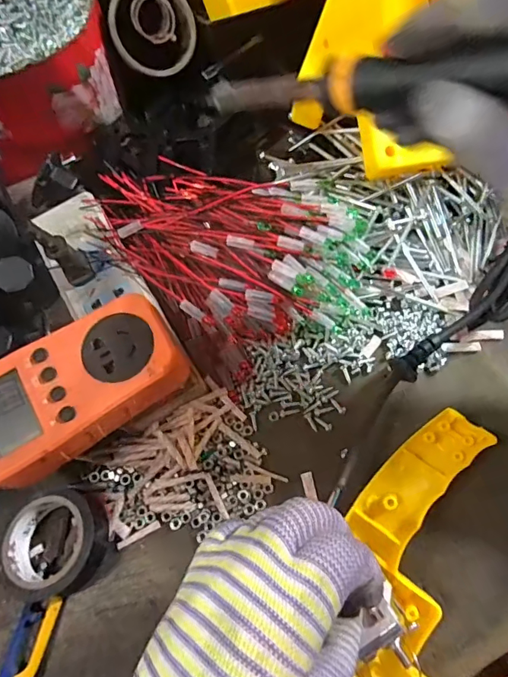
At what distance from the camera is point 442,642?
0.810 feet

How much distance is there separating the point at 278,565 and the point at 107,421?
0.14 m

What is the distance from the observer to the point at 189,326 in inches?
12.40

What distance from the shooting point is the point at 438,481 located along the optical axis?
25.6 cm

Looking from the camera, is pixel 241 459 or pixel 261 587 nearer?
pixel 261 587

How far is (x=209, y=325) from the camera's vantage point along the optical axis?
311 mm

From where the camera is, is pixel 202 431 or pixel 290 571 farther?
pixel 202 431

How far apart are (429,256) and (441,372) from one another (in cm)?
8.7

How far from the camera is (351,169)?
0.35 m

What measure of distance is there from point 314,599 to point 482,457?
0.18m

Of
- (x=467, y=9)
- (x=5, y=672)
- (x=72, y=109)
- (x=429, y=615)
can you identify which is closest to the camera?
(x=467, y=9)

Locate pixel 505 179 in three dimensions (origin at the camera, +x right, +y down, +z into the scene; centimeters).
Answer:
(10.0, -6.3, 17.4)

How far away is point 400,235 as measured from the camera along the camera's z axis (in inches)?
12.89

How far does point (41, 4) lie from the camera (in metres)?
0.39

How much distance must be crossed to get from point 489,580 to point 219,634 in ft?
0.62

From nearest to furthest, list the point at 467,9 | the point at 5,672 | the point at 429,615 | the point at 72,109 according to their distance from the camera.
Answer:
1. the point at 467,9
2. the point at 429,615
3. the point at 5,672
4. the point at 72,109

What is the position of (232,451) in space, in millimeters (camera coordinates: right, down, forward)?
(-13, 75, 299)

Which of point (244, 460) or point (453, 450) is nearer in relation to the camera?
point (453, 450)

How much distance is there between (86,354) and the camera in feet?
0.89

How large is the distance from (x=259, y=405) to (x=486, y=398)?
15.4 centimetres

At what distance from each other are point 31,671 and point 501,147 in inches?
14.05

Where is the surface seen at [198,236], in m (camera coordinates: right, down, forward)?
(-0.037, -0.070, 0.323)

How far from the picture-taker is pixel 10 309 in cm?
34.9
